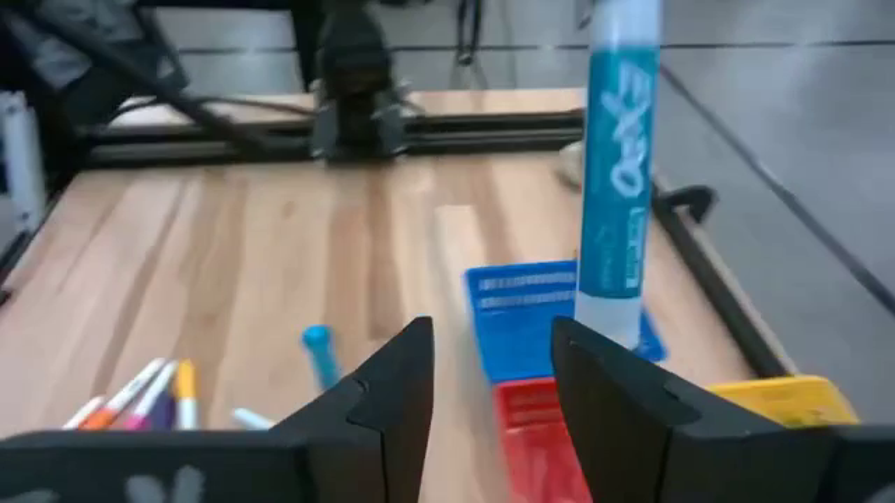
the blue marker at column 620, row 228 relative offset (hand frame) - 3cm right, 2cm up, 2cm forward
